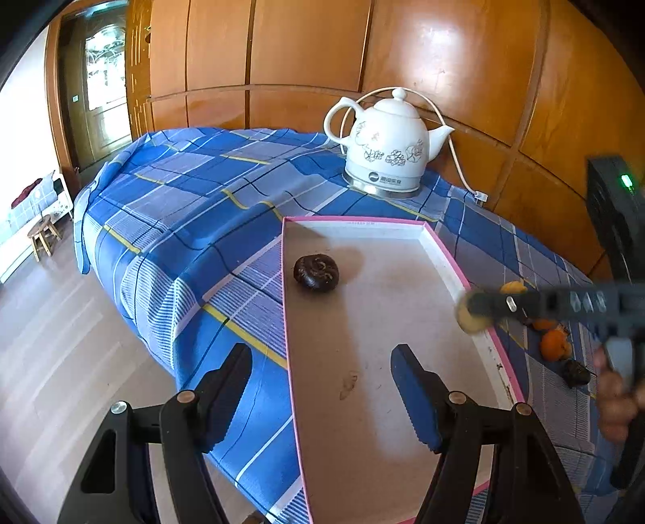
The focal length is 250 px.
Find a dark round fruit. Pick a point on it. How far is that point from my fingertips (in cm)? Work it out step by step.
Where the fingertips would meet: pixel (319, 345), depth ≈ 13.1 cm
Dark round fruit: pixel (314, 271), depth ≈ 22.6 cm
Ahead = object depth - fingertip depth = 22.6 - 13.1 = 9.5 cm
Right of the fingertips ≈ -0.5 cm
Down from the fingertips ≈ -4.3 cm
Straight-line distance = sqrt(ahead^2 + right^2 + down^2) = sqrt(9.5^2 + (-0.5)^2 + (-4.3)^2) = 10.4 cm
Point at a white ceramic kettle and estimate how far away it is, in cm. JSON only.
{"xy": [390, 146], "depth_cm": 34.6}
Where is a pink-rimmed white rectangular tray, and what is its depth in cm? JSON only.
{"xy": [366, 468], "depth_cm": 13.5}
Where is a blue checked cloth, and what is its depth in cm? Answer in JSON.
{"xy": [177, 224], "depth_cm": 28.2}
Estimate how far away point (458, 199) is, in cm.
45.8
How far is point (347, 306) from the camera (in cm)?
23.3
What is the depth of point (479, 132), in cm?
39.3
